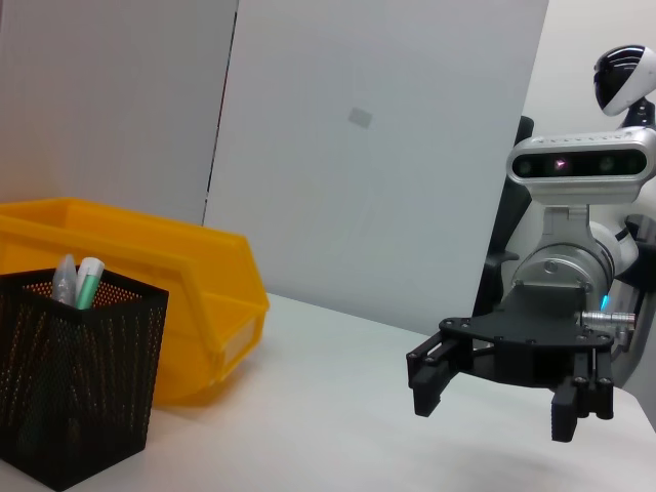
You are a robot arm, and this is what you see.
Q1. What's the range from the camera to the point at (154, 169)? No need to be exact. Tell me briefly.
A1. The camera is 753 mm from the point at (154, 169).

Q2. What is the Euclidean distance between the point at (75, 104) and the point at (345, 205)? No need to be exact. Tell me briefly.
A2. approx 384 mm

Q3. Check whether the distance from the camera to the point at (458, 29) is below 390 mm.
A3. No.

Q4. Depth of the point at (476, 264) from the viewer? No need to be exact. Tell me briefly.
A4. I'd estimate 839 mm.

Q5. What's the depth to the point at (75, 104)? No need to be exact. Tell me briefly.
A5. Estimated at 595 mm.

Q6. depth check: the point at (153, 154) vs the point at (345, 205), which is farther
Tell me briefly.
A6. the point at (345, 205)

